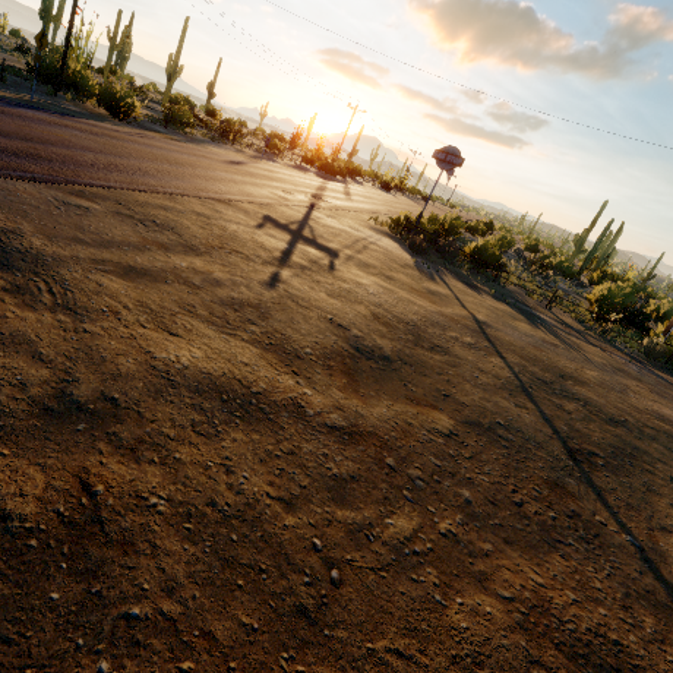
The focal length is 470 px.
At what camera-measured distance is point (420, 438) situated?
6.04 m

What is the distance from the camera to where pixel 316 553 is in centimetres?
366

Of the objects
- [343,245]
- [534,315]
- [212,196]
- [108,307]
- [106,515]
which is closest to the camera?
[106,515]

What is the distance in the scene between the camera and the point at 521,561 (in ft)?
15.7

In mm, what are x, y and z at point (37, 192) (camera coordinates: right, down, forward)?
(-5169, -2489, 7507)

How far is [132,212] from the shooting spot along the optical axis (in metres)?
8.75

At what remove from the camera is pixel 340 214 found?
22456 millimetres

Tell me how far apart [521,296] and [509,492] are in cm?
1798

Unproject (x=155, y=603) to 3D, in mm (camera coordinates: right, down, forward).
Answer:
(-1057, 1545, 2690)

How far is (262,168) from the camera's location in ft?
88.3

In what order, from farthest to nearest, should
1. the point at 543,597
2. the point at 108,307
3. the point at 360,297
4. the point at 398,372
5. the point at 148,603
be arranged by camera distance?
the point at 360,297
the point at 398,372
the point at 108,307
the point at 543,597
the point at 148,603

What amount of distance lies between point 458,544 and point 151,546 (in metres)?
2.87

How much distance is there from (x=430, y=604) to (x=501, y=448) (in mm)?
3489

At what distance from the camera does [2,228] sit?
565cm

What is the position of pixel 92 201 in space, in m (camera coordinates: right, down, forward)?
(-4.66, -2.59, 8.41)

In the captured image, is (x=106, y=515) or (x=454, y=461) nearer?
(x=106, y=515)

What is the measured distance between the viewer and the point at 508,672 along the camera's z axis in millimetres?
3530

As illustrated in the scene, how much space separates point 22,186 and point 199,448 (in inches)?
256

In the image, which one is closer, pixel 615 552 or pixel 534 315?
pixel 615 552

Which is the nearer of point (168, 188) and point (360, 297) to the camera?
point (360, 297)

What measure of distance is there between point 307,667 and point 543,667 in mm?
1954

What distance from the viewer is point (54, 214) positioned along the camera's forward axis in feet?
23.0

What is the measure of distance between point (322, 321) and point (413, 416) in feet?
7.68
